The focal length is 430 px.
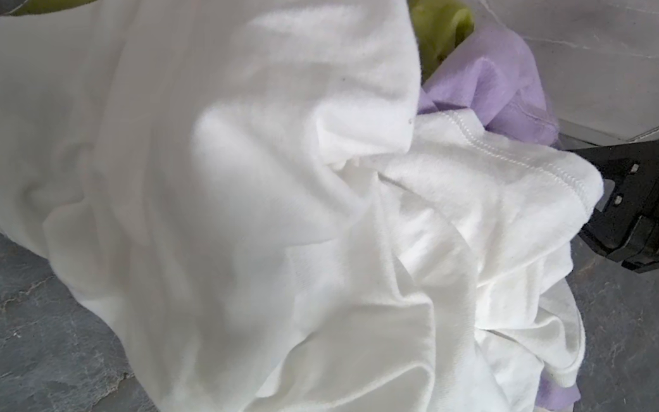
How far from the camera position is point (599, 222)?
0.911ft

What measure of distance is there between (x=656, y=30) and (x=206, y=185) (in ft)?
1.866

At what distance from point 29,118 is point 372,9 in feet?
0.539

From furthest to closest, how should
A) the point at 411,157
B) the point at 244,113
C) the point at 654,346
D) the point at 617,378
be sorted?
the point at 654,346 → the point at 617,378 → the point at 411,157 → the point at 244,113

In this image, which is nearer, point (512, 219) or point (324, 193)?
point (324, 193)

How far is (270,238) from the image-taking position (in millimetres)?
120

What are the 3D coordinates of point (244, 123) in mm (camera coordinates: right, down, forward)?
(-22, -19, 112)

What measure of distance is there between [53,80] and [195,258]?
138 millimetres

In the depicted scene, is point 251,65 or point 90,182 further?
point 90,182

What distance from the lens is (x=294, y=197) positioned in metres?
0.118

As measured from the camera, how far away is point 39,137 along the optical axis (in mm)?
194

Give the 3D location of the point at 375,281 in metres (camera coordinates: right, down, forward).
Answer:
(0.017, 0.028, 0.164)

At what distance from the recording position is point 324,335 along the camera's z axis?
0.517ft

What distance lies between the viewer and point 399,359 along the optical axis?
0.149 m

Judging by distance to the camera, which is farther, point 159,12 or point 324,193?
point 159,12

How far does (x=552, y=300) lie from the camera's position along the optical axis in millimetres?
226

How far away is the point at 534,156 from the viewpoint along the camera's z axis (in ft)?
0.726

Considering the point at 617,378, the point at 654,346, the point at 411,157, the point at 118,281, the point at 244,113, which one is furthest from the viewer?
the point at 654,346

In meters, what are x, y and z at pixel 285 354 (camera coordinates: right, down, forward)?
(-0.016, 0.049, 0.144)

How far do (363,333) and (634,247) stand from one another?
0.201m

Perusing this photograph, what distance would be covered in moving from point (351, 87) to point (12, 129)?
0.544 ft

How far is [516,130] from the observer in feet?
0.860

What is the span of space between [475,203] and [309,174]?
10.8cm
